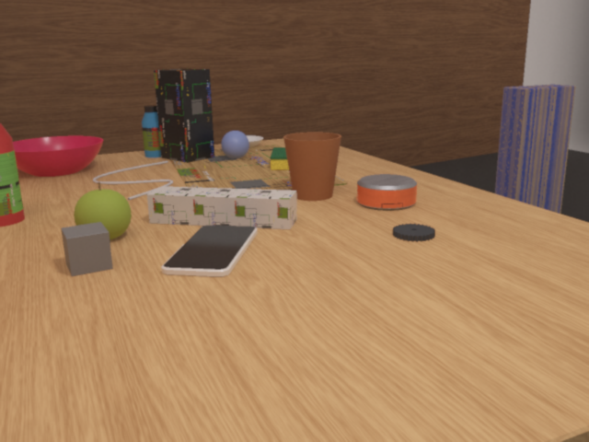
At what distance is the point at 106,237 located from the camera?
59.9 centimetres

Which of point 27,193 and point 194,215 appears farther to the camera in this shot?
point 27,193

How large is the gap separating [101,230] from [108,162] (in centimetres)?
62.0

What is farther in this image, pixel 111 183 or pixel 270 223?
pixel 111 183

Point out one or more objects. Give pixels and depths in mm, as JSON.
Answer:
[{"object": "ball", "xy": [235, 145], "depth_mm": 1149}, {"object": "box", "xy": [223, 207], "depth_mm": 738}, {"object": "bowl", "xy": [56, 158], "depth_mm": 1015}]

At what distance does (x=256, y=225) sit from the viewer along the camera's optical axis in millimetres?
736

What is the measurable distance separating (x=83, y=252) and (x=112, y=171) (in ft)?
1.679

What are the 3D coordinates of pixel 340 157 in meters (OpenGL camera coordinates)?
(0.096, 0.132, -1.192)

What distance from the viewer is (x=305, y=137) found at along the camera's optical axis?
35.46 inches

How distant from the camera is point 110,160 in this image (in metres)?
1.201

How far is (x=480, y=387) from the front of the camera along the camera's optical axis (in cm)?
39.0

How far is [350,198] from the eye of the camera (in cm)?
87.1

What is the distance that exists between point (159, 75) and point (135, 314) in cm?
75.0

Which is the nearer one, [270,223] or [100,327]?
[100,327]

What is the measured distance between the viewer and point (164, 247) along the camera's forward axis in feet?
2.214

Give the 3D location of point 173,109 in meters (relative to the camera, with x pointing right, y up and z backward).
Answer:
(-0.238, 0.220, -1.141)

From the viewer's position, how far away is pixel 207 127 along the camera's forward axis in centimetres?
117.3

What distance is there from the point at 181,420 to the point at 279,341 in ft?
0.377
